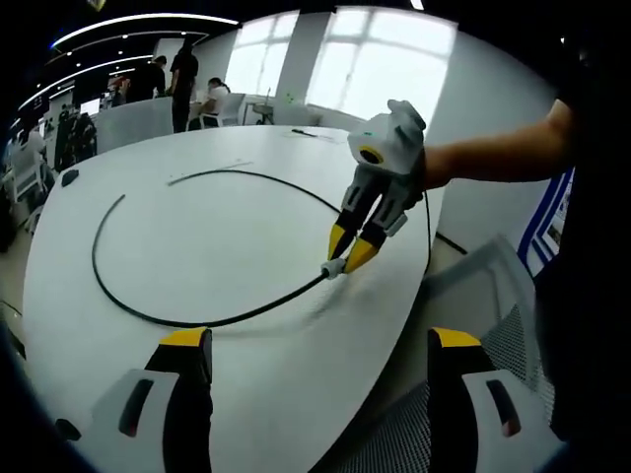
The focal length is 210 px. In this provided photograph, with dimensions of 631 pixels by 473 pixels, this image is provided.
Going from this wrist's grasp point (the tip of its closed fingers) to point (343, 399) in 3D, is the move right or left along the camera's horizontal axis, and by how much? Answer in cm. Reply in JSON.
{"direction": "right", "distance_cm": 2.2}

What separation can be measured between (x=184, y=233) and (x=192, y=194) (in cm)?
14.1

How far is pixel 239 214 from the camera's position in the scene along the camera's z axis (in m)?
0.377

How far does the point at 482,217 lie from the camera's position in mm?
1853

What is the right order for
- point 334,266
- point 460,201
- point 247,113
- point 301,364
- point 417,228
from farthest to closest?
point 247,113
point 460,201
point 417,228
point 334,266
point 301,364

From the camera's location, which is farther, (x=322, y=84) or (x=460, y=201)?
(x=322, y=84)

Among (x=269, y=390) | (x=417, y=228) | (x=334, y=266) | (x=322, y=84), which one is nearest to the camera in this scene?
(x=269, y=390)

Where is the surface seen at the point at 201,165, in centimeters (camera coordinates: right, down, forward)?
(-35.1, -22.2, 52.5)

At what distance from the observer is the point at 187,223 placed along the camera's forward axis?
319mm

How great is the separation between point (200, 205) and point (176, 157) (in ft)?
1.192

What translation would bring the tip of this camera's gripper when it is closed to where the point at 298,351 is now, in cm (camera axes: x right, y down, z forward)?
(-2.6, 6.5, 9.0)

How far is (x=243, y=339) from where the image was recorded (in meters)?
0.198

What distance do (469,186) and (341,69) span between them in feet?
7.417

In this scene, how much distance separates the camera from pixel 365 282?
1.042 ft

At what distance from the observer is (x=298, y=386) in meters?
0.172

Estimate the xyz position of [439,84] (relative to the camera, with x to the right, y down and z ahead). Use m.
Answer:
(1.356, -1.752, 1.567)

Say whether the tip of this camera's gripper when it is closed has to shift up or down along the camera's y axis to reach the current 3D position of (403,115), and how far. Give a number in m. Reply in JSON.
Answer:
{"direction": "up", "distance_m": 0.177}

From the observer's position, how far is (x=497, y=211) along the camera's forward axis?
1696 millimetres

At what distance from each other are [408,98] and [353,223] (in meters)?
2.516

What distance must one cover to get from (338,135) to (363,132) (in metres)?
1.583

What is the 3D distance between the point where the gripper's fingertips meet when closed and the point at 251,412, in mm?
124

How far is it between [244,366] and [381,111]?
2755mm

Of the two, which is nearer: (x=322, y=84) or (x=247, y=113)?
(x=322, y=84)

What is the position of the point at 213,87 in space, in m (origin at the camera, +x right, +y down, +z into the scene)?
(-1.639, -2.362, 2.283)

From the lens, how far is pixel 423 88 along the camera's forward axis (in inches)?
67.20

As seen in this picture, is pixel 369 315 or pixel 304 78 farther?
pixel 304 78

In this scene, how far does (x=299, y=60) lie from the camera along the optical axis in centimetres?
239.8
